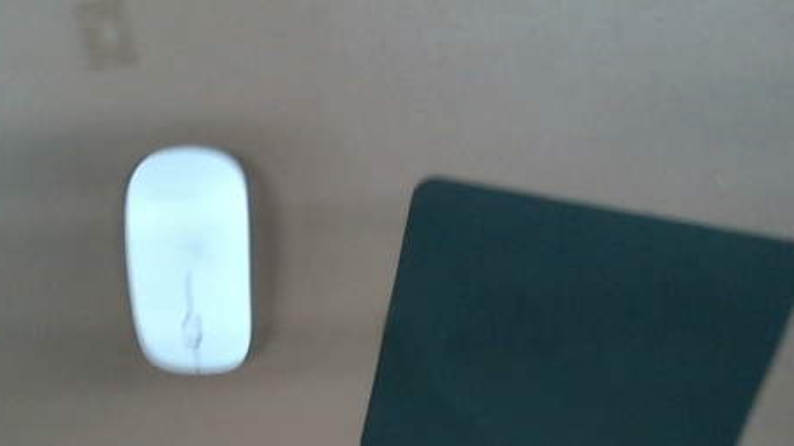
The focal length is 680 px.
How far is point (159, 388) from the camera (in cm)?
37.2
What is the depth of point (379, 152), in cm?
33.1
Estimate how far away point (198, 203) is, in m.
0.324
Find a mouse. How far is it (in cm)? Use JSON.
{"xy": [187, 233], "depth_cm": 32.7}
